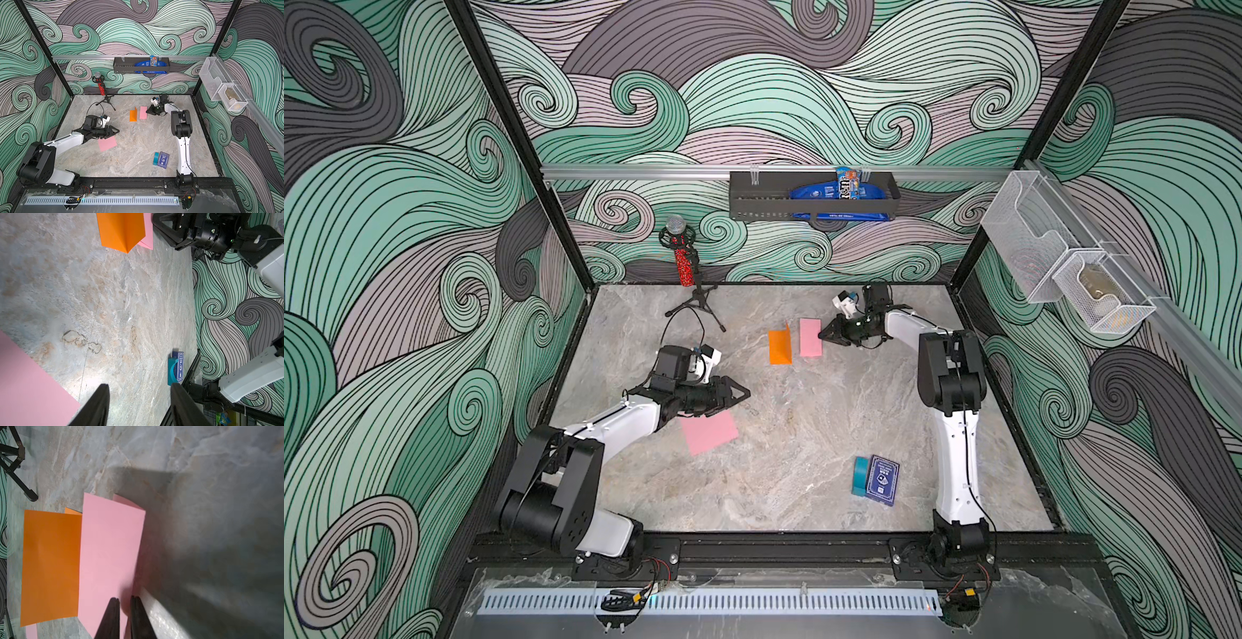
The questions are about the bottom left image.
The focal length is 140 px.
**Question:** Give the lateral move that would center the gripper on the folded pink paper at (109, 545). Answer in mm.
**Answer:** left 11 mm

**Question:** How far away from the viewer does the folded pink paper at (109, 545) sit? Answer in mm.
**Answer:** 118 mm

**Question:** What's the distance from the claw tips to the folded orange paper at (50, 565)? Answer in mm.
**Answer:** 87 mm

